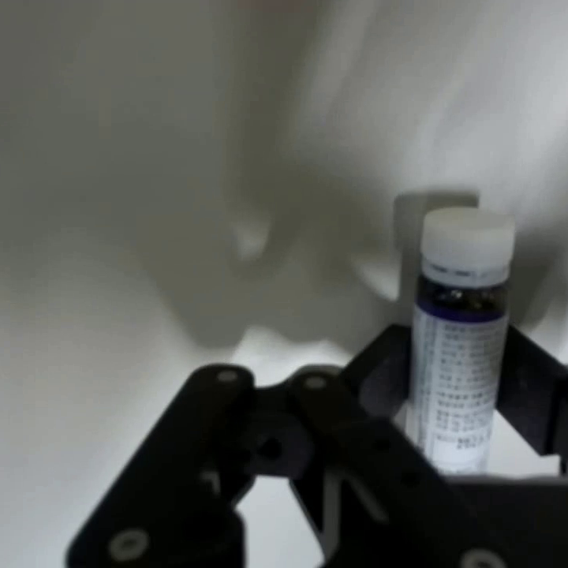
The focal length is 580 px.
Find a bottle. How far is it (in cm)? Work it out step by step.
Pixel: (459, 318)
Endpoints: (412, 336), (504, 345)
Size in pixels = sqrt((504 - 412)^2 + (345 - 336)^2) = 92 px
True size: about 2.4 cm
Distance = focal length * true size / size in pixels = 580 * 2.4 / 92 = 15.1 cm
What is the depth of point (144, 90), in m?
0.14
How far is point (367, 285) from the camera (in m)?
0.17
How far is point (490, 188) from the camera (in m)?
0.16
